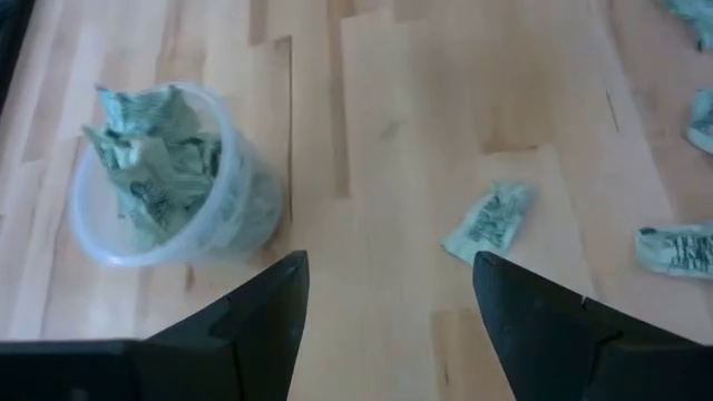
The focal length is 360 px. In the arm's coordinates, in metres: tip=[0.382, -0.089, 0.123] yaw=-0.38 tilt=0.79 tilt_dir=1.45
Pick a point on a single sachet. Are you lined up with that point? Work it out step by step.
Single sachet: at (488, 221)
Where the gripper would land if lowered straight down: (426, 310)
Gap right in the image ≈ 0.039 m
Gap up in the image ≈ 0.048 m
Image right, in the arm's axes = (cos(yaw), sin(yaw)) = (cos(-0.38), sin(-0.38)) = (0.929, -0.371)
Image up, in the arm's axes = (-sin(yaw), cos(yaw)) = (0.371, 0.929)
Move = gap right × image right + gap up × image up = 0.039 × (0.929, -0.371) + 0.048 × (0.371, 0.929) = (0.054, 0.030) m
Goal = tip + move = (0.382, -0.089) + (0.054, 0.030) = (0.436, -0.059) m
Length of the move = √(0.054² + 0.030²) = 0.062 m
Lined up (within 0.02 m)? 0.062 ≥ 0.02, so no
